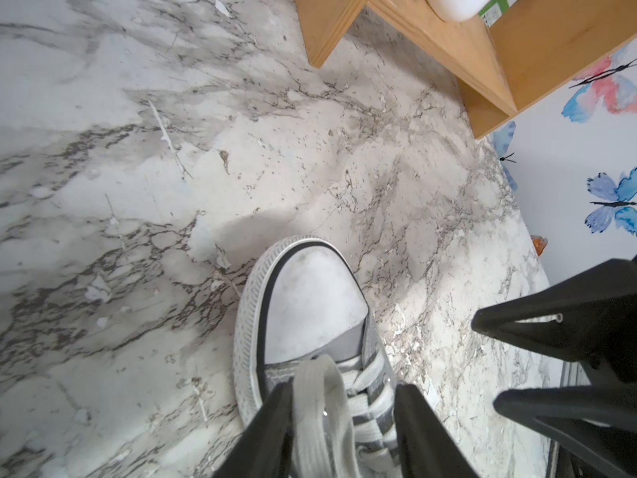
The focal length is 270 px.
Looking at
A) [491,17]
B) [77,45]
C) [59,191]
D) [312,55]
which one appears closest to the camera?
[59,191]

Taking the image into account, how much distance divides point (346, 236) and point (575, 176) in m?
0.56

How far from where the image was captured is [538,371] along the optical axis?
0.38 meters

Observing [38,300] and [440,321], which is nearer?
[38,300]

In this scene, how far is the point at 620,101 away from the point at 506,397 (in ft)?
1.95

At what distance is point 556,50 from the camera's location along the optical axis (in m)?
0.35

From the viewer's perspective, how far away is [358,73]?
300 millimetres

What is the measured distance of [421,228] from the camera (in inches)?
11.52

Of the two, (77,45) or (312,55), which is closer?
(77,45)

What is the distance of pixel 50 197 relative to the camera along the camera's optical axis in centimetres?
13.0

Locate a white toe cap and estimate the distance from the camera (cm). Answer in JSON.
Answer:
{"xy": [310, 297], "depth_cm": 14.0}

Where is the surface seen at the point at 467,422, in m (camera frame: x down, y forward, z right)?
(0.172, 0.251, 0.150)

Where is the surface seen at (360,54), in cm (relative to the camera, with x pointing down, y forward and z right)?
(-20.1, 31.3, 5.1)

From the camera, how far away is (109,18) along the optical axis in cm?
16.6

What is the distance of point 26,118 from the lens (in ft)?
0.44

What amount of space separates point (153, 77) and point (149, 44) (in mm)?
21

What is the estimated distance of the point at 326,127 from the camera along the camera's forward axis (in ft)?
0.80

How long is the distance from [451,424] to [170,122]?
318 mm
